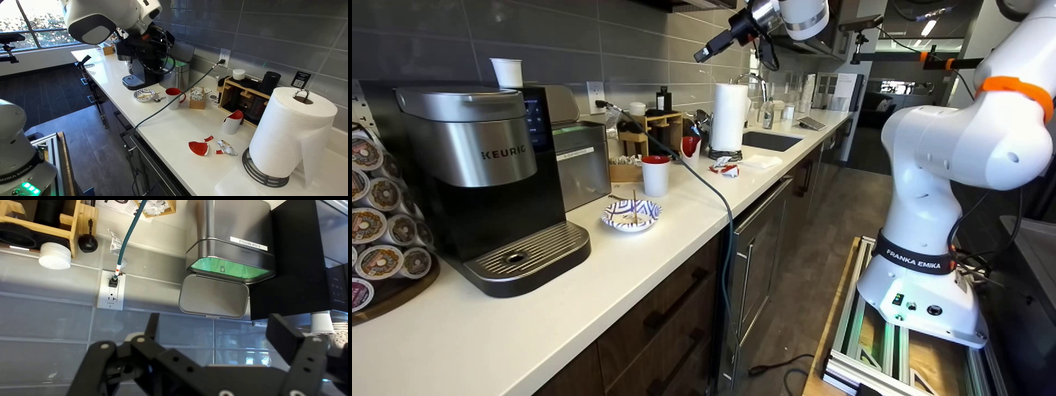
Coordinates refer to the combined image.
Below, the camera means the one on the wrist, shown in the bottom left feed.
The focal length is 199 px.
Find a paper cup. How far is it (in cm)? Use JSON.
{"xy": [321, 323], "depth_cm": 46.8}
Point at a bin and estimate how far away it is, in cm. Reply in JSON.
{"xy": [245, 221], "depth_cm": 52.6}
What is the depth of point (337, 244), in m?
0.489
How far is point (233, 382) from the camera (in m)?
0.083
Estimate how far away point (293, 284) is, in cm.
51.1
